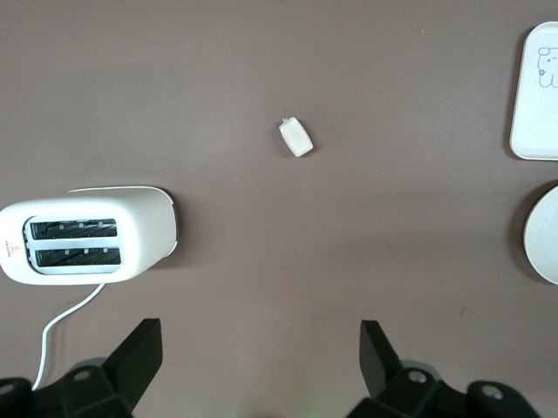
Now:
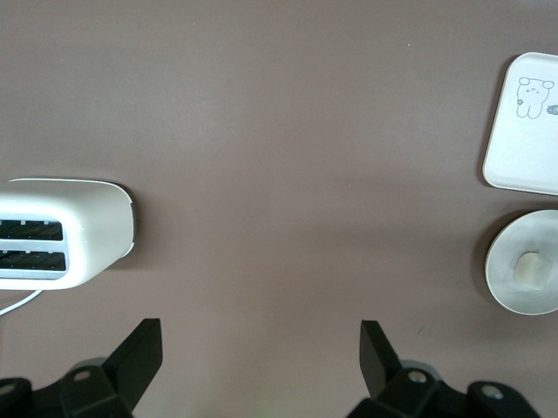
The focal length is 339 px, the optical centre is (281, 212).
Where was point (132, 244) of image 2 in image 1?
[176, 242]
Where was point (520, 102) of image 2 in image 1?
[541, 72]
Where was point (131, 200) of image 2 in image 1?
[172, 201]
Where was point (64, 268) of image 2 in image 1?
[119, 262]
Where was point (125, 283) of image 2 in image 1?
[170, 281]
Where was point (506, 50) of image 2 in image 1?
[522, 23]
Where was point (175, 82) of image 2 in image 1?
[205, 89]
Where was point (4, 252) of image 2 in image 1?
[66, 252]
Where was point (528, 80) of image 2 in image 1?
[548, 50]
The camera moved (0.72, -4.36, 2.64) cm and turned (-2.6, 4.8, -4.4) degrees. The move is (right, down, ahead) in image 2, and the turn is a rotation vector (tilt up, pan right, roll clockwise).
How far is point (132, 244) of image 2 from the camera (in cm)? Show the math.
Same point in image 1: (176, 242)
Lens distortion: small
Corrected for the turn = (176, 242) rotated by (2.6, -4.8, 4.4) degrees = (143, 218)
Shift in y = 218 - 244 = -26 px
Pixels from centre = 218 - 212 = 6 px
Depth = (focal length · move down - pixels from centre · move ahead) / shift = (339 · (-4.36) - 6 · 2.64) / (-26) = (-1478.04 - 15.84) / (-26) = -1493.88 / (-26) = 57.5 cm
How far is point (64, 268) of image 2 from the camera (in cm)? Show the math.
Same point in image 1: (119, 262)
Lens distortion: small
Corrected for the turn = (119, 262) rotated by (2.6, -4.8, 4.4) degrees = (81, 234)
Shift in y = 234 - 268 = -34 px
Pixels from centre = 234 - 212 = 22 px
Depth = (focal length · move down - pixels from centre · move ahead) / shift = (339 · (-4.36) - 22 · 2.64) / (-34) = (-1478.04 - 58.08) / (-34) = -1536.12 / (-34) = 45.2 cm
